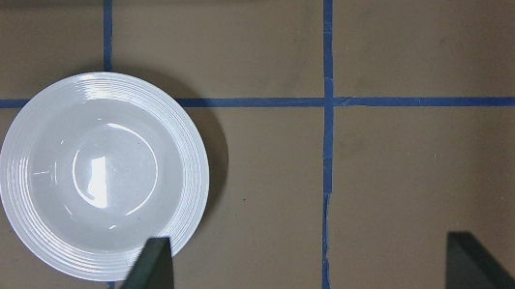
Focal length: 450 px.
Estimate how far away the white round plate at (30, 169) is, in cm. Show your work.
True size: about 22.4 cm
Edge pixels: (7, 219), (196, 130)
Apparent size = sqrt((196 - 7)^2 + (219 - 130)^2) = 209 px
Depth = focal length * true size / apparent size = 450 * 22.4 / 209 = 48.2 cm
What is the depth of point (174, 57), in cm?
49.9
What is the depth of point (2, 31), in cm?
50.0
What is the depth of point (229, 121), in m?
0.502
